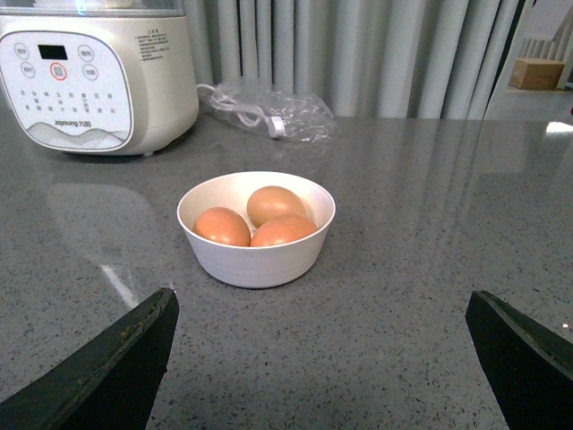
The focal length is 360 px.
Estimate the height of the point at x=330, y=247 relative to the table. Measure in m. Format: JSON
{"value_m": 0.000}
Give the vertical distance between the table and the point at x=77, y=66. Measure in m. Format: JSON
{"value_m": 0.120}
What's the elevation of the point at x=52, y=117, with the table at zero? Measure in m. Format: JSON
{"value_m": 0.063}
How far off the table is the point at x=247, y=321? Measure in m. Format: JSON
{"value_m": 0.000}
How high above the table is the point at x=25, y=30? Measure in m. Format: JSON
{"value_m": 0.152}
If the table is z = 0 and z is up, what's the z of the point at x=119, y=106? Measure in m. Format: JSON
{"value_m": 0.078}
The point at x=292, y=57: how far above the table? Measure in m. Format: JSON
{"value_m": 0.101}
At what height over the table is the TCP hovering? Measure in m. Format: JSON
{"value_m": 0.104}
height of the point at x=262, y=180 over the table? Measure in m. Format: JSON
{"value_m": 0.043}
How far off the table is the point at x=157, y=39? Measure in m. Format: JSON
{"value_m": 0.143}
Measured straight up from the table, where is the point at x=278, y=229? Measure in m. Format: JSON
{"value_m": 0.043}
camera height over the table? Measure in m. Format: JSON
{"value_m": 0.175}
